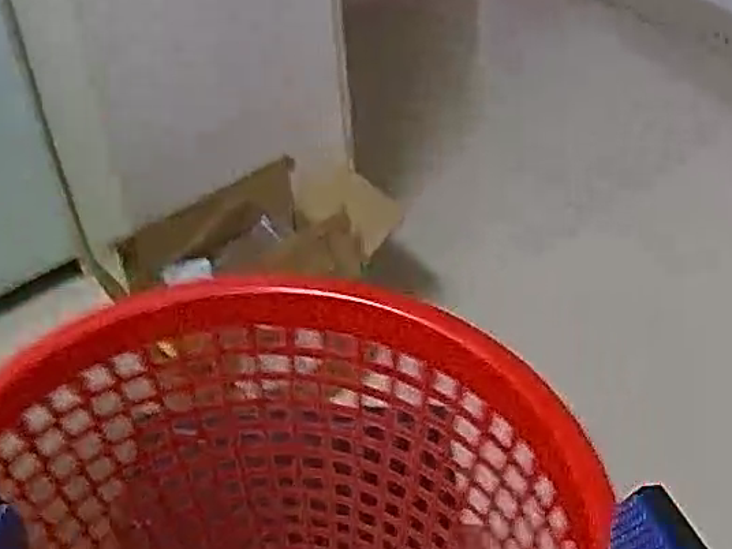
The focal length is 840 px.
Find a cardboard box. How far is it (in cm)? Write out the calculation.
Pixel: (254, 223)
Edges: (141, 228), (400, 212)
Size in pixels = sqrt((400 - 141)^2 + (228 - 212)^2) = 259 px
Actual size ≈ 30.9 cm
Distance from the camera = focal length * actual size / size in pixels = 840 * 30.9 / 259 = 100.2 cm
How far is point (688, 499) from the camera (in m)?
0.917
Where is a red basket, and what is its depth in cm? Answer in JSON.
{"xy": [284, 482], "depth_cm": 32.8}
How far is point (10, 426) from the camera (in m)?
0.255
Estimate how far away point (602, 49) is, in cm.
171.9
